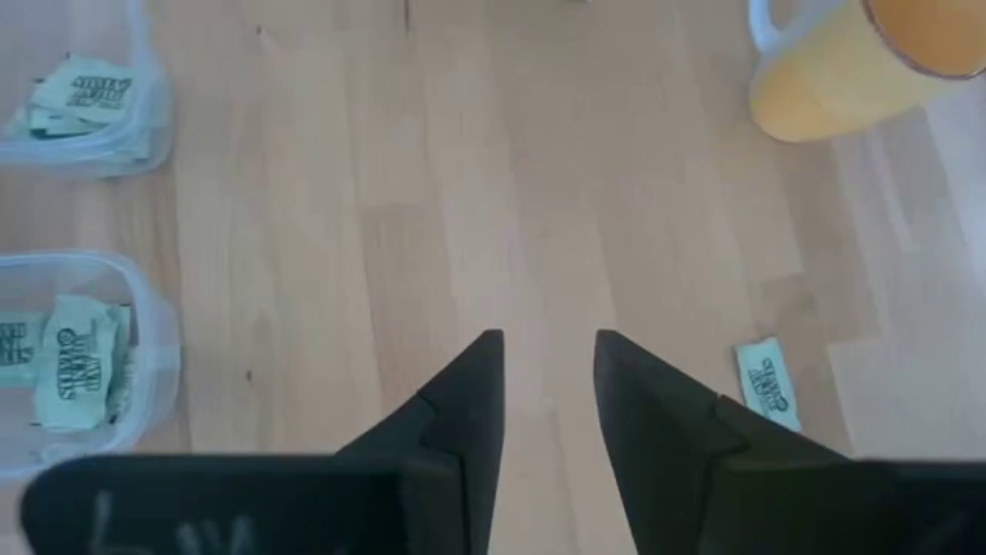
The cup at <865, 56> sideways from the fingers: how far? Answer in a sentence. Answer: Lining my fingers up with the cup at <865, 56> takes a sideways move of 18.3 cm to the right.
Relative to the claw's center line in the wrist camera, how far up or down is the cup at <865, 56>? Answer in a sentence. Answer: Viewed through the wrist-mounted camera, the cup at <865, 56> is displaced vertically from the gripper's boresight by 7.3 cm up.
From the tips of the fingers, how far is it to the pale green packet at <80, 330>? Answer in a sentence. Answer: From the fingertips, the distance to the pale green packet at <80, 330> comes to 23.1 cm.
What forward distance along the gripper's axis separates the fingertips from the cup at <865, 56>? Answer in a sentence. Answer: The cup at <865, 56> lies ahead of the gripper tips, along the gripper axis, by 18.6 cm.
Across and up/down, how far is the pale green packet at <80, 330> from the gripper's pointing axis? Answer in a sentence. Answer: Aligning the claw with the pale green packet at <80, 330> in the gripper frame takes 20.0 cm to the left and 4.7 cm down.
